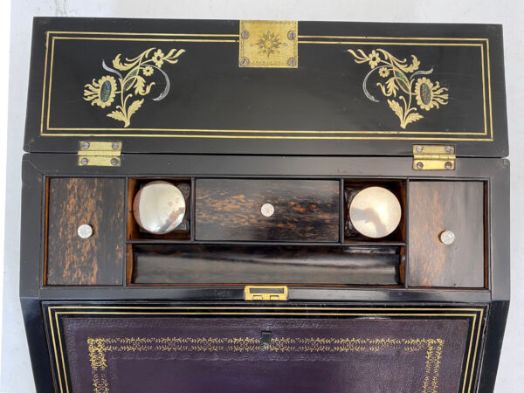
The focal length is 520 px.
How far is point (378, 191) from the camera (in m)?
0.388
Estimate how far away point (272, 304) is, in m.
0.387
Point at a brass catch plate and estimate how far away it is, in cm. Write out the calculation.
Pixel: (268, 44)
Edge pixels: (239, 44), (298, 44)
Apparent span = 298 - 239 = 59 px
True span ≈ 4.4 cm
Distance = focal length × true span / apparent span = 520 × 4.4 / 59 = 38.8 cm
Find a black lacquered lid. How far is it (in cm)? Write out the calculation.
Pixel: (265, 88)
Edge pixels: (31, 85), (503, 92)
Apparent span = √((503 - 31)² + (92 - 85)²) = 472 px
True span ≈ 35.0 cm
Distance = focal length × true span / apparent span = 520 × 35.0 / 472 = 38.6 cm
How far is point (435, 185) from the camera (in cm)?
38.2
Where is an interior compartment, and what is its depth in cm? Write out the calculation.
Pixel: (265, 265)
Edge pixels: (131, 263), (398, 265)
Apparent span = √((398 - 131)² + (265 - 263)²) = 267 px
True span ≈ 20.3 cm
Distance = focal length × true span / apparent span = 520 × 20.3 / 267 = 39.5 cm
